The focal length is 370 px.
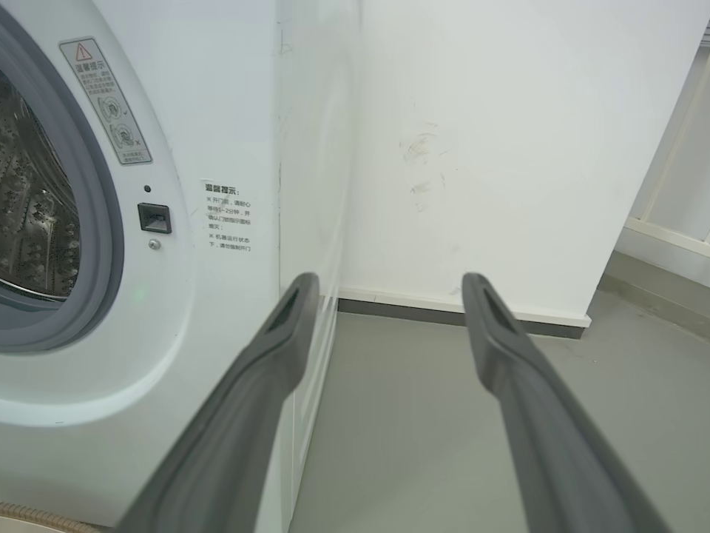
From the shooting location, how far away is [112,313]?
0.341 m

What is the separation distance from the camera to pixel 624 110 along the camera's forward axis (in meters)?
0.742

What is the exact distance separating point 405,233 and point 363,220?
113 mm

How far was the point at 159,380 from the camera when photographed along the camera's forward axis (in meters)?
0.342

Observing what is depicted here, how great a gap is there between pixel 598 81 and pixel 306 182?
758 millimetres

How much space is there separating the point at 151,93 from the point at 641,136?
95.7 centimetres

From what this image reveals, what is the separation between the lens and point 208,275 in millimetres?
284

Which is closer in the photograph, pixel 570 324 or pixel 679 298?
pixel 570 324

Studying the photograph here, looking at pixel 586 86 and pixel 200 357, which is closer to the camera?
pixel 200 357

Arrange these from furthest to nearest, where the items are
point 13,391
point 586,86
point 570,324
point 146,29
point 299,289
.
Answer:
point 570,324 > point 586,86 > point 13,391 > point 146,29 > point 299,289

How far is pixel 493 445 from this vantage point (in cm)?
68.0

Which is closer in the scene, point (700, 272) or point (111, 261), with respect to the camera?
point (111, 261)

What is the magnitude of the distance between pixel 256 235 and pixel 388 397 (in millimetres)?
609

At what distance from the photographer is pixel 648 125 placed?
74.7 centimetres

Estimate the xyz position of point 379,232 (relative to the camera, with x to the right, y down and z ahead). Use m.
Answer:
(0.062, -0.089, 0.942)

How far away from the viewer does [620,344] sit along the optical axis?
0.996 metres

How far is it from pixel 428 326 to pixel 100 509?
76.4 centimetres

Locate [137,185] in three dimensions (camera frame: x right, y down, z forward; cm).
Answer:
(-16.1, -6.0, 27.8)

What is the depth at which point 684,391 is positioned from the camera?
837 mm

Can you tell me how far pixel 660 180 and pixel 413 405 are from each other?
4.173ft

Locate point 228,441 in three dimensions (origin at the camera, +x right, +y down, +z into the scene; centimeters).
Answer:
(-2.2, 3.0, 6.4)

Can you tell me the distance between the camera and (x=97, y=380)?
1.269ft

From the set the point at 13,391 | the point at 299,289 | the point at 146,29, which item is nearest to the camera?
the point at 299,289
